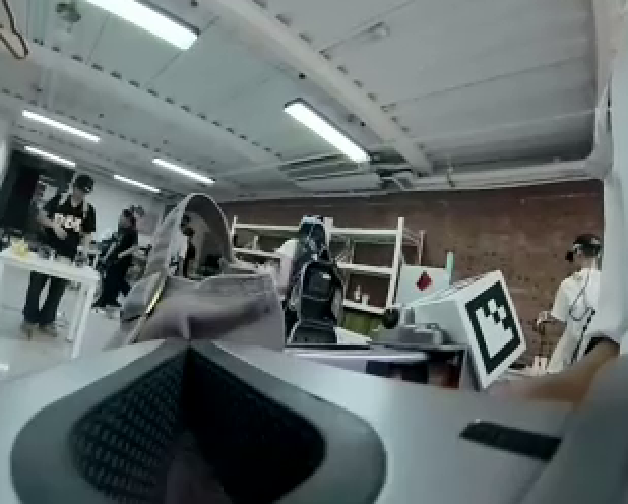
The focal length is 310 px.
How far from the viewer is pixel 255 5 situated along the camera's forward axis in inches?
67.28

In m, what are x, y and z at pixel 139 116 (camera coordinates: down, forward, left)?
(-1.861, 3.477, 2.319)

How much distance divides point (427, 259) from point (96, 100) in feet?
15.581

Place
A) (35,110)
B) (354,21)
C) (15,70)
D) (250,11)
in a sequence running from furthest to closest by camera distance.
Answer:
1. (35,110)
2. (15,70)
3. (354,21)
4. (250,11)

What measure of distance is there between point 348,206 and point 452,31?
9.933ft

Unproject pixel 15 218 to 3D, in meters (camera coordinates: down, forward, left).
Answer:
(-0.381, 3.987, 5.547)

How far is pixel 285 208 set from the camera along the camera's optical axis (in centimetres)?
549.6

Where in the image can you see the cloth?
(216,305)

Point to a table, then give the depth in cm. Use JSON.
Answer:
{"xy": [55, 267], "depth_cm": 186.8}

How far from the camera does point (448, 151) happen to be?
12.476ft

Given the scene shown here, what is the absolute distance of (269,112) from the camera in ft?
10.922

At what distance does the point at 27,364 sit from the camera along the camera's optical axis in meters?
1.590

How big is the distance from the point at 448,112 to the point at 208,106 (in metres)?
2.623

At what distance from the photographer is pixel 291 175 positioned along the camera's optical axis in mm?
4735

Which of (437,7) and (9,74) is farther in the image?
(9,74)

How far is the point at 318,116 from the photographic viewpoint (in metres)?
2.609

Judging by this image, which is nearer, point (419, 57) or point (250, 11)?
point (250, 11)

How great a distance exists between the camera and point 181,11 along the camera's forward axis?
5.632 feet

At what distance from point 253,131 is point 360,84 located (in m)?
1.707
